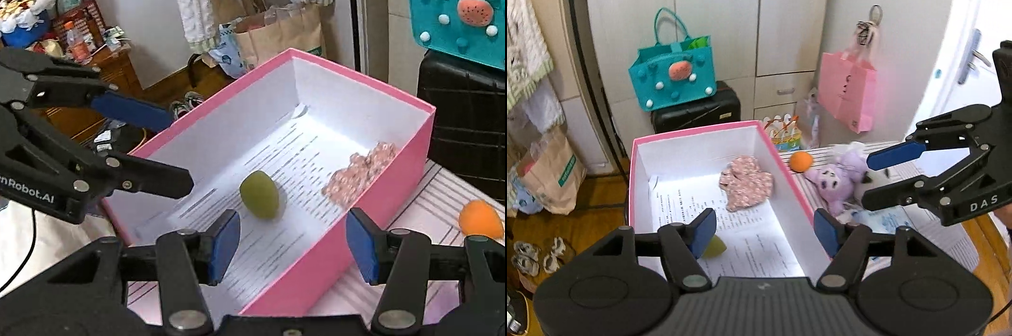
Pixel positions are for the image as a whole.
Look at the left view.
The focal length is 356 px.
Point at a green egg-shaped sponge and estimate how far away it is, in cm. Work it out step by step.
Pixel: (259, 194)
Edges: (244, 179), (279, 214)
Apparent size = sqrt((279 - 244)^2 + (214 - 179)^2) = 49 px
True size ≈ 5.6 cm
Depth = focal length * true size / apparent size = 356 * 5.6 / 49 = 40.7 cm
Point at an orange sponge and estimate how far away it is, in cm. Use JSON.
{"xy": [480, 218], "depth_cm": 31.6}
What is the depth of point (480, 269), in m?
0.068
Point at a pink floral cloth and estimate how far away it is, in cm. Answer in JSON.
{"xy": [359, 171], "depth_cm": 36.8}
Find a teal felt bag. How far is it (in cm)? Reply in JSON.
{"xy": [476, 18], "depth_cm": 66.8}
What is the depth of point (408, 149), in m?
0.311
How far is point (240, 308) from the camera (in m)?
0.316
